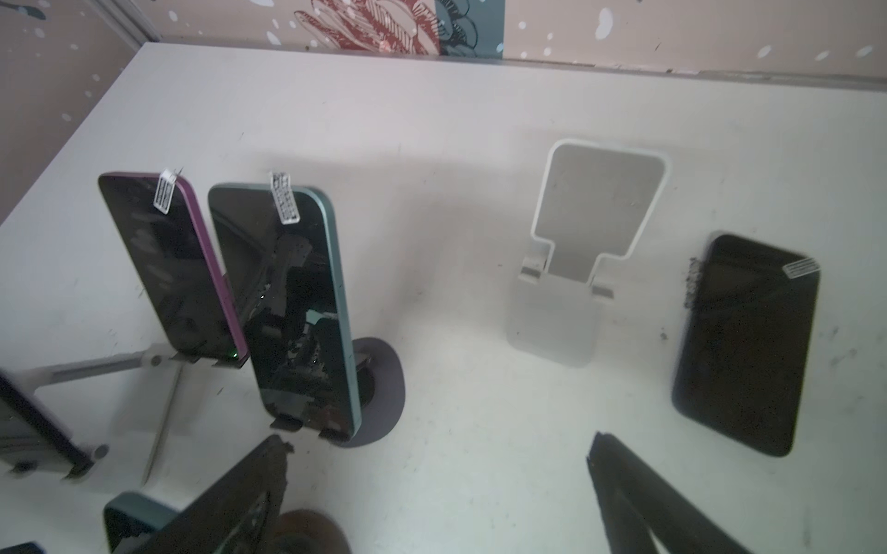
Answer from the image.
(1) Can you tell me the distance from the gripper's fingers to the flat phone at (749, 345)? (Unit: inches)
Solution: About 10.6 inches.
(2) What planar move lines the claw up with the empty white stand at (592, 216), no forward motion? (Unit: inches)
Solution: 3.8 inches to the right; 1.2 inches up.
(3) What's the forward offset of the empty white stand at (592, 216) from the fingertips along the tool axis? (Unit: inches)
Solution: About 5.2 inches.
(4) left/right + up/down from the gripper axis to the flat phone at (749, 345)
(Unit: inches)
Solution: 9.1 inches to the right; 2.4 inches down.
